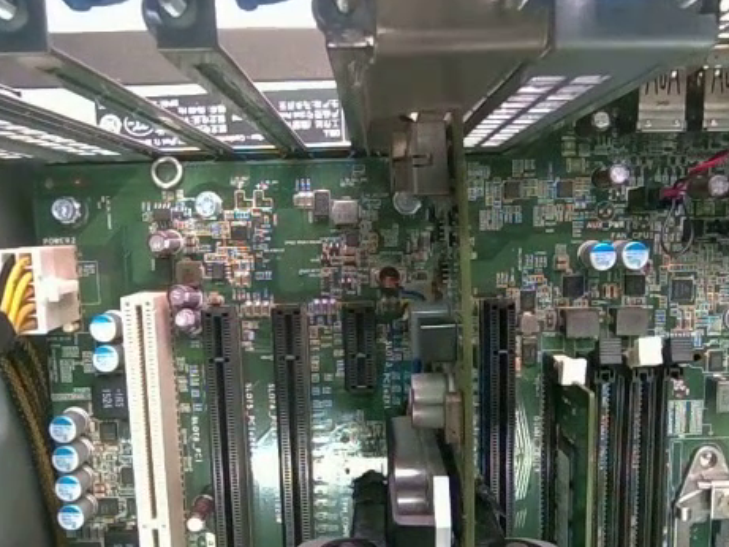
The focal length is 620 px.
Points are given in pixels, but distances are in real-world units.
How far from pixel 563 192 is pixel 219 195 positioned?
0.101 m

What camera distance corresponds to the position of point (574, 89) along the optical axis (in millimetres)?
97

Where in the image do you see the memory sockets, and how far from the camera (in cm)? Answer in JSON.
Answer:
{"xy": [623, 440], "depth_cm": 18.5}

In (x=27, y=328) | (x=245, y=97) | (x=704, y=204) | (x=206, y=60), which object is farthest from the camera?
(x=704, y=204)

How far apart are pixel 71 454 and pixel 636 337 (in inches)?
6.72

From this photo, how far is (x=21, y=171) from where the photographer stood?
7.19 inches

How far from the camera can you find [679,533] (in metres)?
0.188

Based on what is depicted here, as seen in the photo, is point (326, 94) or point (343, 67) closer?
point (343, 67)

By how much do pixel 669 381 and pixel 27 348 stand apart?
0.190 metres

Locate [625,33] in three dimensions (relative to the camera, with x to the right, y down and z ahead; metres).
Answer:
(0.031, -0.029, 0.074)

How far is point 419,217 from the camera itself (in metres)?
0.185

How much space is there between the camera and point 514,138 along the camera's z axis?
158 millimetres

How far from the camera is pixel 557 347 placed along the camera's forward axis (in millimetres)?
186

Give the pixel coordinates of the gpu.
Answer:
(462,392)

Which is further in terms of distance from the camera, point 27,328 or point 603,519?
point 603,519

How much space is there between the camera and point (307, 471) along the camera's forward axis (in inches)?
7.42

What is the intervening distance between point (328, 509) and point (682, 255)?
0.436ft

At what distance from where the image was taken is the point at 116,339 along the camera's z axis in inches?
7.23

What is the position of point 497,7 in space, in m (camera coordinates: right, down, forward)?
(0.016, -0.032, 0.075)

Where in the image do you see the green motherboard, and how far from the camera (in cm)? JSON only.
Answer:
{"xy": [339, 282], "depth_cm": 18.6}
